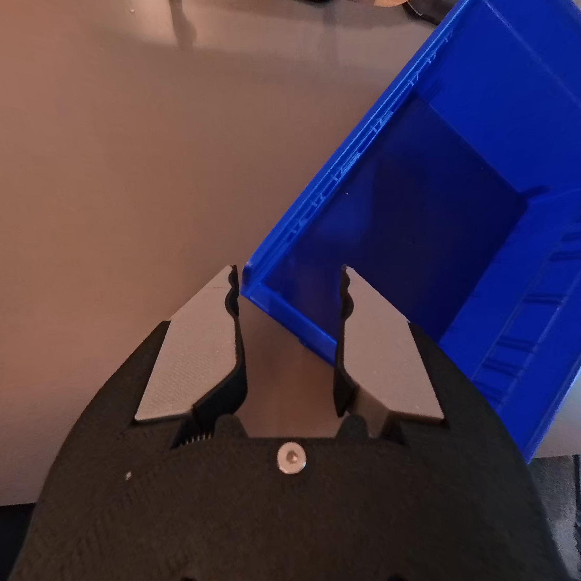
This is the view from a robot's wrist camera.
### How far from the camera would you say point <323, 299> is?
0.237 m

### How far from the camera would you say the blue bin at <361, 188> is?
0.245 m

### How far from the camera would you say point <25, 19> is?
0.203 m

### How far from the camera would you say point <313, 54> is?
0.244 m

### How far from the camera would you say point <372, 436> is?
0.068 m

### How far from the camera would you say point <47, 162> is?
0.204 m

